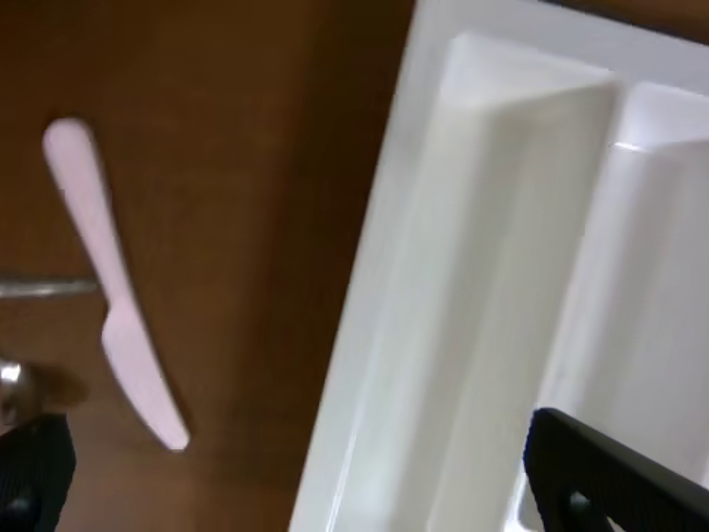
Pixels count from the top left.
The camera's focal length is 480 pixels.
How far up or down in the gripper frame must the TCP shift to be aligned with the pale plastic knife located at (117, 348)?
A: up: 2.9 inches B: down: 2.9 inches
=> B
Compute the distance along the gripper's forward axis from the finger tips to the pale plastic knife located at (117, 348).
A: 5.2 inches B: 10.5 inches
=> A
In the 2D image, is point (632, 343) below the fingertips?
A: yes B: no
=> B
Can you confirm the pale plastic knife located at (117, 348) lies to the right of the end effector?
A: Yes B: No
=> B
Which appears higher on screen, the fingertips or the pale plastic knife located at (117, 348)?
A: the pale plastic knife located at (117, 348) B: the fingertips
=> A
